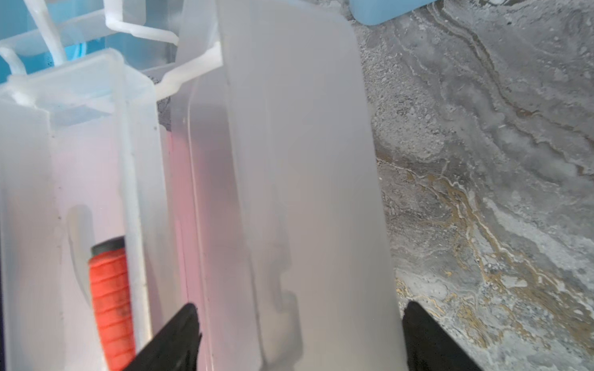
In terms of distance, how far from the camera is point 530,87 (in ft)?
0.62

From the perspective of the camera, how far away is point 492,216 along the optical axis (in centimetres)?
19.8

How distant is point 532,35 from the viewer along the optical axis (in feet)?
0.62

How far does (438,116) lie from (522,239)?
102 mm

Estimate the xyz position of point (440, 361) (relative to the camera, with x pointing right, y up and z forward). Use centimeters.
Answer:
(3.9, -4.4, 7.4)

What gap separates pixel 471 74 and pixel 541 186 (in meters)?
0.09

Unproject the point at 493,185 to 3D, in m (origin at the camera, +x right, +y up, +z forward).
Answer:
(0.147, 0.000, 0.197)

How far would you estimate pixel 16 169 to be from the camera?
128 mm

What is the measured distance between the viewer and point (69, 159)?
14.1 cm

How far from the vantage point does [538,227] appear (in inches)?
7.47

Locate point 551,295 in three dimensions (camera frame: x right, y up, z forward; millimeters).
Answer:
(179, -72, 188)

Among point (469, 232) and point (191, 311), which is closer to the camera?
point (191, 311)

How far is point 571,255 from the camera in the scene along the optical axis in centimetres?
18.5

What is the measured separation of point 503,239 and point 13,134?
0.984ft

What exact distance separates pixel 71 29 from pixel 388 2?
22.5 cm

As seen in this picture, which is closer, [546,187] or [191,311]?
[191,311]

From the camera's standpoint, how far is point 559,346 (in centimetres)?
18.7

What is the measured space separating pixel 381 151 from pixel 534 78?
120 mm

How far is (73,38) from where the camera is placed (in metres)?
0.19

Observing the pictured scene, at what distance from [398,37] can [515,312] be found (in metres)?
0.21

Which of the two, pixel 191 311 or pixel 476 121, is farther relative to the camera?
pixel 476 121
